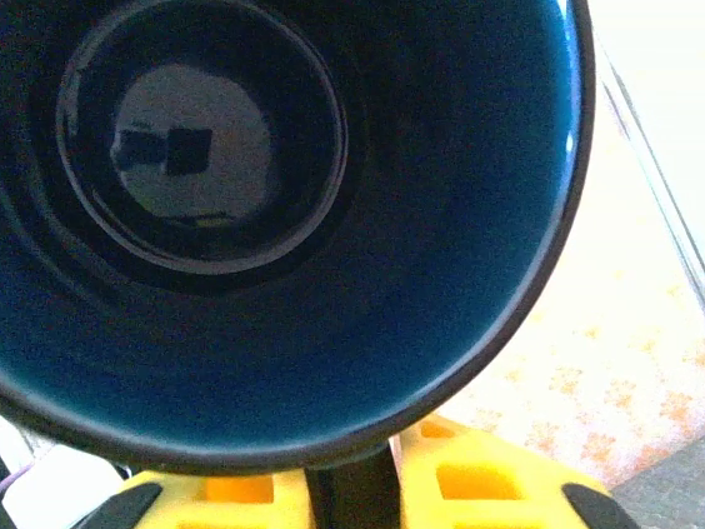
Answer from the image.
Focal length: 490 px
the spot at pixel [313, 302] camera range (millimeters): 116
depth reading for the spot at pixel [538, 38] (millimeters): 78
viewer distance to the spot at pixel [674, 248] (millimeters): 752
